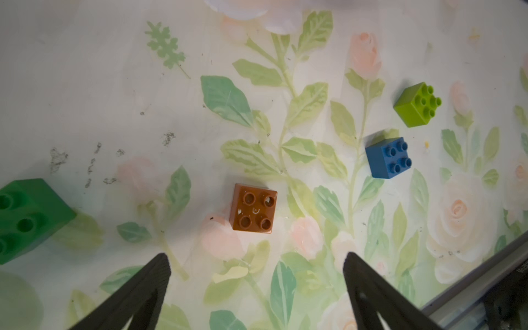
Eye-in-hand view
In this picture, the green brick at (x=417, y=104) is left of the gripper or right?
Right, judging by the image.

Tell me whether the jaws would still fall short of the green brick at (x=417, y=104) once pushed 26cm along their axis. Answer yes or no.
no

